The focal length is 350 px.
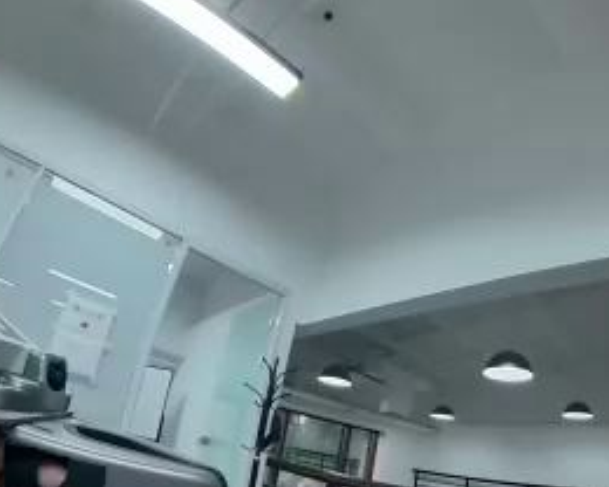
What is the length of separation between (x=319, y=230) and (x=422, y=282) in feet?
5.072

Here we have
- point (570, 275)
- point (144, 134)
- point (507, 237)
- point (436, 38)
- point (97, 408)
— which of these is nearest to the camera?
point (570, 275)

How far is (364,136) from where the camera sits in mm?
3310

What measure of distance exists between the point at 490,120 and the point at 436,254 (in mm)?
1222

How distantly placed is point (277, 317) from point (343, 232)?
988 mm

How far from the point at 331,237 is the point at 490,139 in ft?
5.543

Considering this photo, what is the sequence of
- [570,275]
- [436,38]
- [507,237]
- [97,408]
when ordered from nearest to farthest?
[570,275], [507,237], [97,408], [436,38]

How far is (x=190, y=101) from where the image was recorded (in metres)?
3.022

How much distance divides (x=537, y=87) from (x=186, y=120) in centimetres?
269.8

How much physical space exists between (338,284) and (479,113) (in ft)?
5.883

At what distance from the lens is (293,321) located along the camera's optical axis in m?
3.060

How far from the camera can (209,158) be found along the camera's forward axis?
3.156 m

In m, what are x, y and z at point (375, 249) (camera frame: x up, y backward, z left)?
(-0.033, -2.821, -0.551)

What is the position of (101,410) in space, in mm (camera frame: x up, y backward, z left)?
(-940, -2082, 1348)

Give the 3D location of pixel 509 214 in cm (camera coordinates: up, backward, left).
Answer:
(23.5, -190.0, -116.1)

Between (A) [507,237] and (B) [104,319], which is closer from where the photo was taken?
(A) [507,237]

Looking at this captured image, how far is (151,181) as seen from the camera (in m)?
2.820

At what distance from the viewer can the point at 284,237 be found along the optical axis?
330.9 cm

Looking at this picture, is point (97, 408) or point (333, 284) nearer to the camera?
point (97, 408)

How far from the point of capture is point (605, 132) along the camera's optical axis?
1.649 meters

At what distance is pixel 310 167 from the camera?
11.890 feet

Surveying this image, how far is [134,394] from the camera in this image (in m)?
2.236

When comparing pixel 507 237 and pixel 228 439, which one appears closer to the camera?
pixel 507 237
